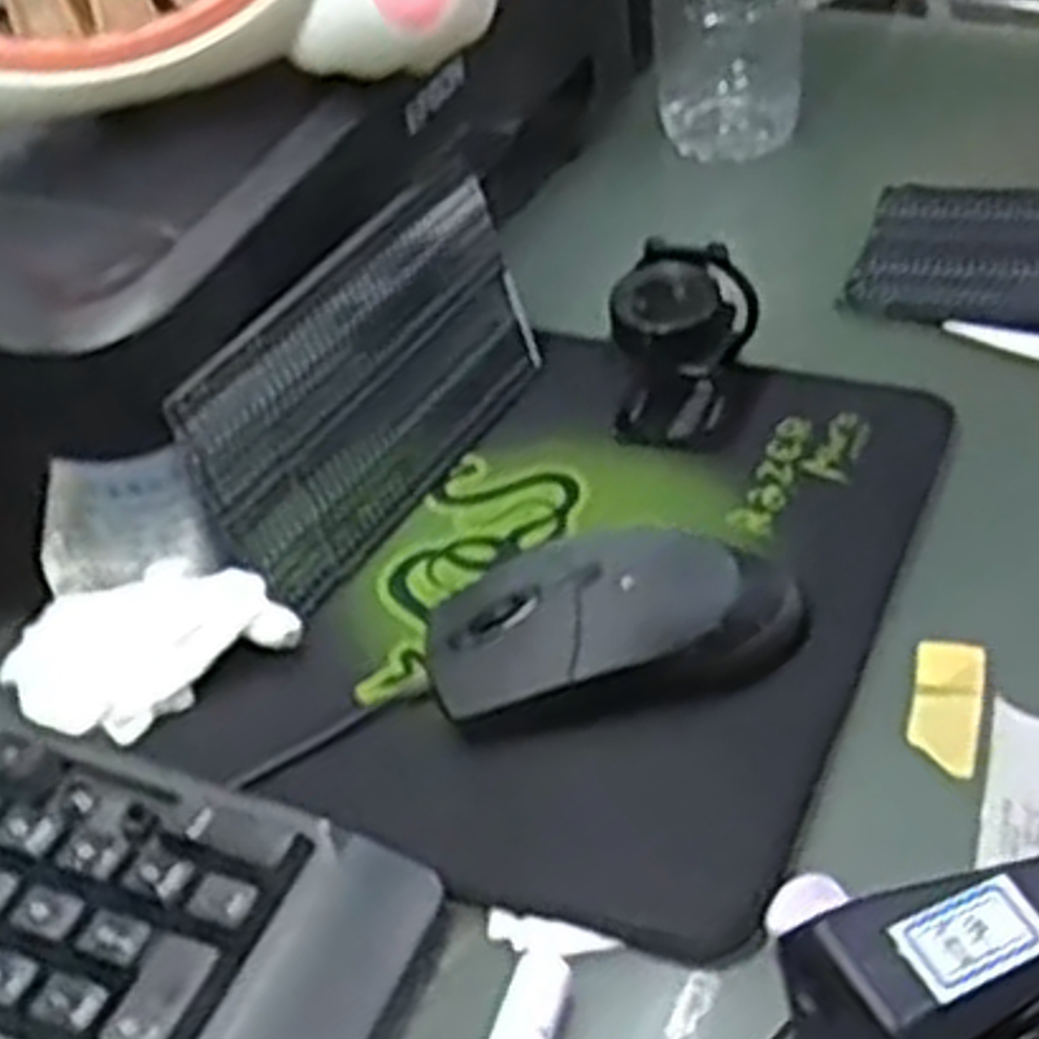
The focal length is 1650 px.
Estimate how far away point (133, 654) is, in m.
0.498
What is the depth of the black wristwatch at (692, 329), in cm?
59.7
